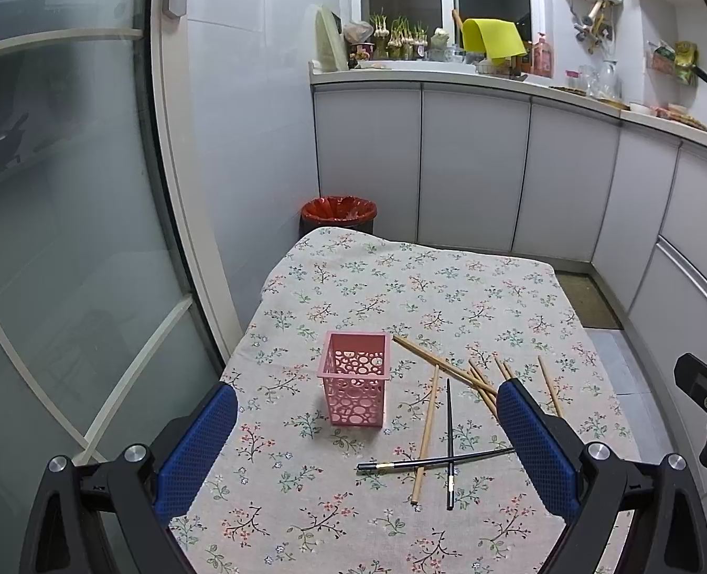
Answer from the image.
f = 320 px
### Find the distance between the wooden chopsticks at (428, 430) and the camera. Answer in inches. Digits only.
14.5

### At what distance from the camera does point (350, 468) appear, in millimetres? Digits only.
333

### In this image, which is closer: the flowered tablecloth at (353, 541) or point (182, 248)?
flowered tablecloth at (353, 541)

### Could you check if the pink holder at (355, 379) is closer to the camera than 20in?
yes

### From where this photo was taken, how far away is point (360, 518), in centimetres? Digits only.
27.7

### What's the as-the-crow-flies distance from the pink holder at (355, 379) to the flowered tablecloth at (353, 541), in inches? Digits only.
7.1

